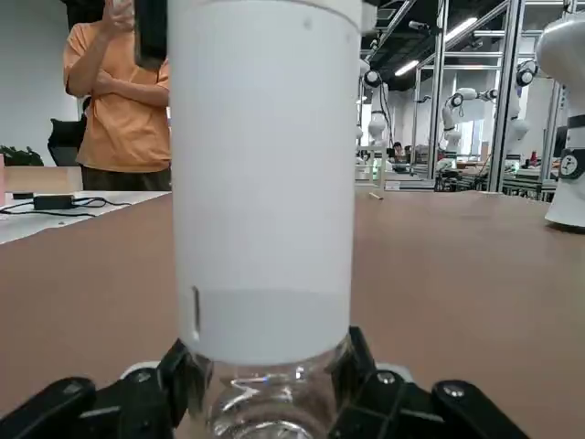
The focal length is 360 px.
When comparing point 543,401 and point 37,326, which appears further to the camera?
point 37,326

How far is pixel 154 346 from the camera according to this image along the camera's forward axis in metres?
0.251

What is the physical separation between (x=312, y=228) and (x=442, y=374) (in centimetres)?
17.7

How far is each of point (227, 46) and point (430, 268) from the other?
40.4cm

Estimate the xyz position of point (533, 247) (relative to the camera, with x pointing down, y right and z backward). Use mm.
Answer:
(35, 367, -539)

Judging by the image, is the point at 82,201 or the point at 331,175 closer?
the point at 331,175

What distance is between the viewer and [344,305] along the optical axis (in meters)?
0.115

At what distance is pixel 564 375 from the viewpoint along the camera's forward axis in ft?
0.728

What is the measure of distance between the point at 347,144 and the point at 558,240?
636mm

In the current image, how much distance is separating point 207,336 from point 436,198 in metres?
1.168

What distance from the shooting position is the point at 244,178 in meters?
0.094

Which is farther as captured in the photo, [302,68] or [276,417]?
[276,417]

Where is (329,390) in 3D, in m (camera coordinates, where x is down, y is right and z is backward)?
(0.055, 0.012, -0.118)

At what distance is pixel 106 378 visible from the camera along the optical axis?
21.4cm

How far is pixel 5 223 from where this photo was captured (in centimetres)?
68.5

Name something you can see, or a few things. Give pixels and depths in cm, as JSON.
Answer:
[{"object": "white lid", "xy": [265, 183], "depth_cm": 9.5}, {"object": "bottle", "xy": [269, 403], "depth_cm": 11.3}]

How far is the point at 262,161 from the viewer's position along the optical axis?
3.68 inches

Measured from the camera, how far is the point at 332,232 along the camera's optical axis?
4.12 inches
